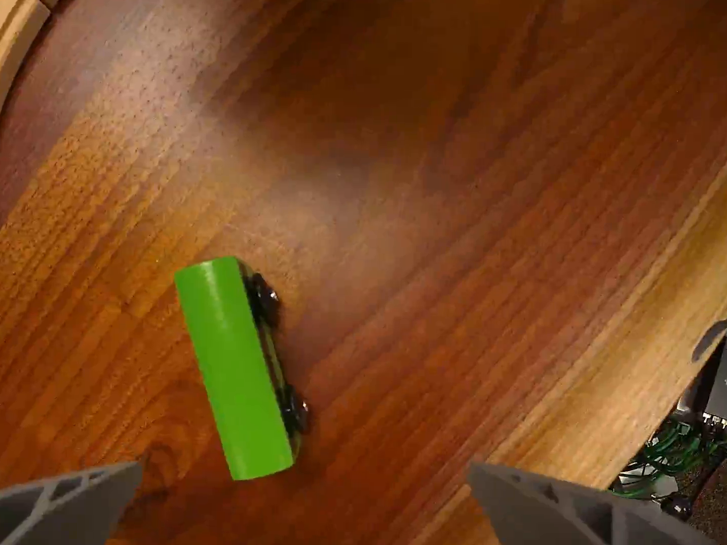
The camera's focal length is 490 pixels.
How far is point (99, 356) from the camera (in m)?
0.197
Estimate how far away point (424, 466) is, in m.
0.189
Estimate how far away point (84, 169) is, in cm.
19.5
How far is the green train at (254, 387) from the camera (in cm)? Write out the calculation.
Real size ≈ 7.0 cm
Edges: (216, 258), (279, 472)
Apparent size = √((279 - 216)² + (472 - 258)²) = 223 px
Distance from the camera = focal length · real size / apparent size = 490 · 7.0 / 223 = 15.4 cm
